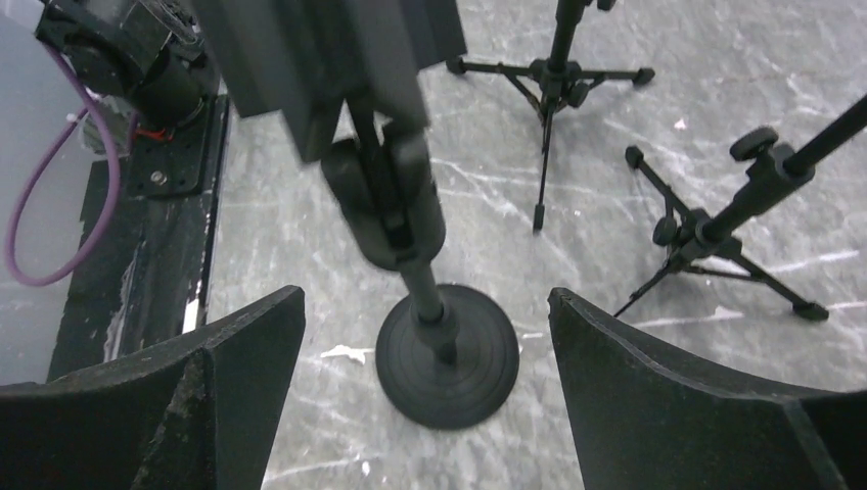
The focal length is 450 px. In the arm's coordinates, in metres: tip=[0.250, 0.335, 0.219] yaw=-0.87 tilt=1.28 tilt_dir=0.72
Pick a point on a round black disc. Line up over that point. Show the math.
Round black disc: at (447, 395)
Going straight down, the gripper lands at: (424, 298)
Error right in the picture ≈ -0.003 m
Error up in the picture ≈ -0.016 m
Picture right, in the arm's axes = (cos(yaw), sin(yaw)) = (cos(-0.87), sin(-0.87)) = (0.645, -0.764)
Picture up, in the arm's axes = (-sin(yaw), cos(yaw)) = (0.764, 0.645)
Move = error right × picture right + error up × picture up = -0.003 × (0.645, -0.764) + (-0.016) × (0.764, 0.645) = (-0.014, -0.008) m
New position = tip + move = (0.250, 0.335) + (-0.014, -0.008) = (0.236, 0.327) m
Length of the move = √((-0.014)² + (-0.008)²) = 0.016 m
Already lined up (within 0.02 m)? 0.016 < 0.02, so yes
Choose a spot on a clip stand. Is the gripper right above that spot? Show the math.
Clip stand: at (558, 74)
Going straight down, the gripper lands at: (424, 298)
Error right in the picture ≈ 0.090 m
Error up in the picture ≈ 0.223 m
Picture right, in the arm's axes = (cos(yaw), sin(yaw)) = (cos(-0.87), sin(-0.87)) = (0.645, -0.764)
Picture up, in the arm's axes = (-sin(yaw), cos(yaw)) = (0.764, 0.645)
Move = error right × picture right + error up × picture up = 0.090 × (0.645, -0.764) + 0.223 × (0.764, 0.645) = (0.228, 0.075) m
New position = tip + move = (0.250, 0.335) + (0.228, 0.075) = (0.478, 0.410) m
Length of the move = √(0.228² + 0.075²) = 0.240 m
Lined up (within 0.02 m)? 0.240 ≥ 0.02, so no
